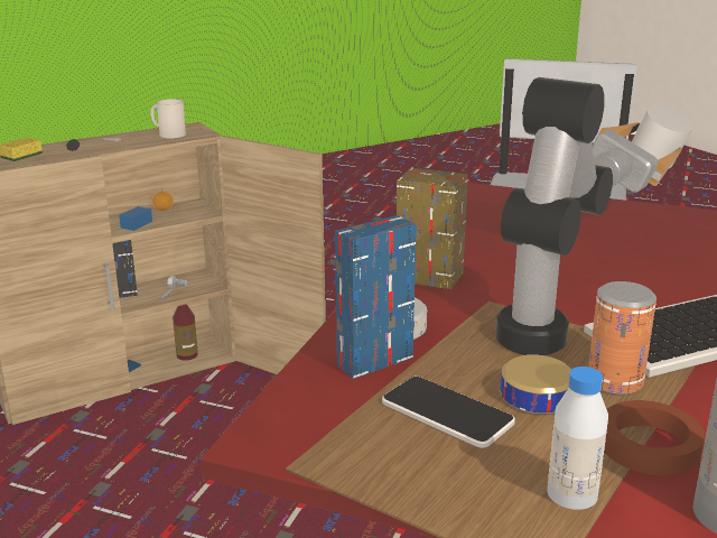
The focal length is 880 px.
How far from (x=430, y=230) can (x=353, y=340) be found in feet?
0.964

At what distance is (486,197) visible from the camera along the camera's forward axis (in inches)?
66.99

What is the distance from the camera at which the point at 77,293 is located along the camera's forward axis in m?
2.433

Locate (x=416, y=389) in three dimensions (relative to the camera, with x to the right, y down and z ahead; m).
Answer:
(0.068, 0.143, 1.047)

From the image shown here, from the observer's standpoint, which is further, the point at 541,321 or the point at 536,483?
the point at 541,321

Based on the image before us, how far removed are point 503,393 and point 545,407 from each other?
5.3 centimetres

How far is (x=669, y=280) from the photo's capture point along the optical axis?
1351mm

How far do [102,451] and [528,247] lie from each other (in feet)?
5.362

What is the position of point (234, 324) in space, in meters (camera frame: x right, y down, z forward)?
(-0.386, 0.173, 2.742)

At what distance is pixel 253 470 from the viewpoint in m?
0.923

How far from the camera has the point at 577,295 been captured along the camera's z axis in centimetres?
130.5

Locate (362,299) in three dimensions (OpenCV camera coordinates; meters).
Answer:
(0.005, 0.037, 1.053)

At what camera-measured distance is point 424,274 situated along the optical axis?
133.0cm

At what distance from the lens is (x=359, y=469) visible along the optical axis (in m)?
0.920

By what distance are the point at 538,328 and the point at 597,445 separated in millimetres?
308

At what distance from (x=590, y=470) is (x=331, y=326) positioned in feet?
1.538

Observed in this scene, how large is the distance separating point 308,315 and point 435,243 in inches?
50.90

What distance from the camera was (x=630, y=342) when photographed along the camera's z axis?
101.6cm

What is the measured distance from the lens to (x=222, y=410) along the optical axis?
2539 millimetres
